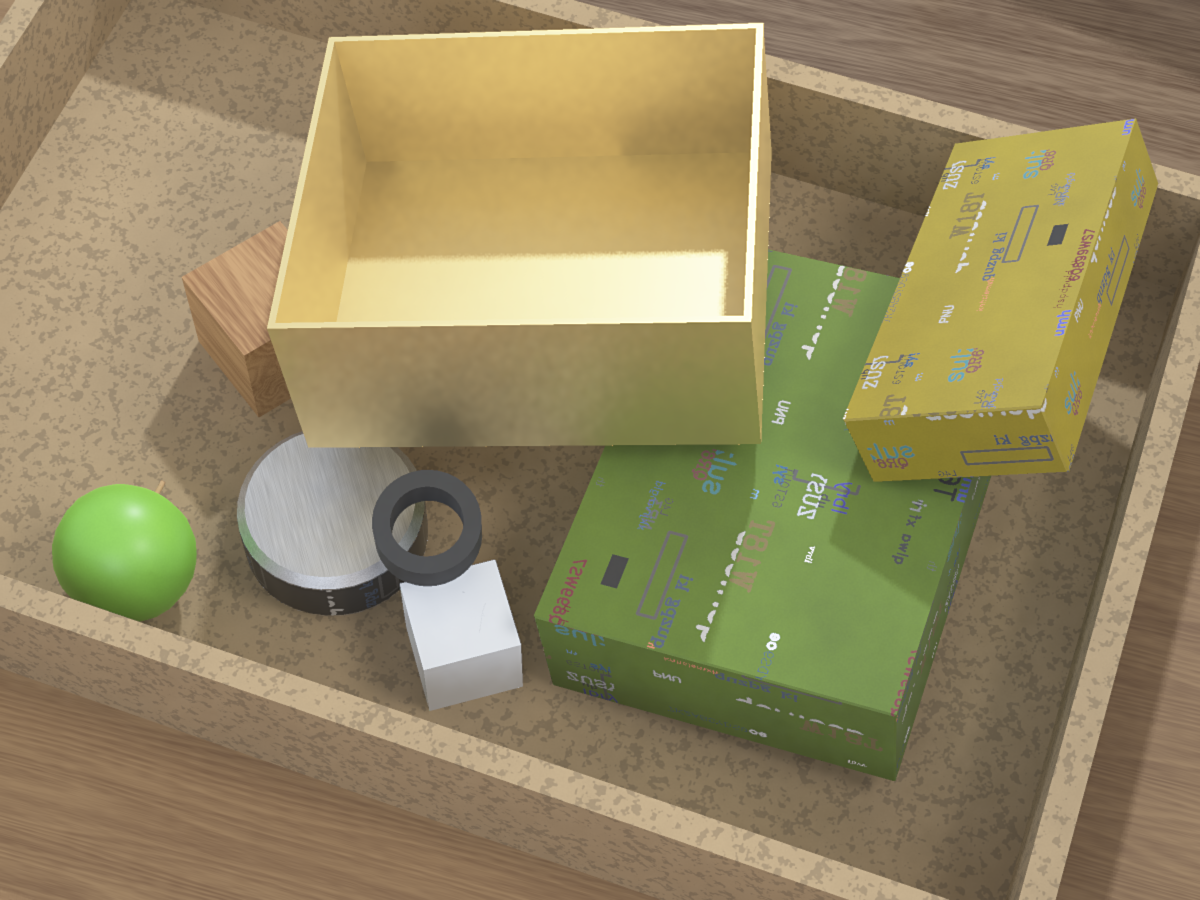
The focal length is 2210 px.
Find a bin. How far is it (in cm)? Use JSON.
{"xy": [531, 231], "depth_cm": 104.3}
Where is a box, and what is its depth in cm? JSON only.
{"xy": [1005, 306], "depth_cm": 94.4}
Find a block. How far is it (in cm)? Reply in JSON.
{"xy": [463, 637], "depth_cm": 95.8}
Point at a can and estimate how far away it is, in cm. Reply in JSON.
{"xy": [324, 525], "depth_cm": 99.5}
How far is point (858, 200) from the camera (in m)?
1.134
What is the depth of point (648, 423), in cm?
95.0
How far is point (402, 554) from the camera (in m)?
0.955
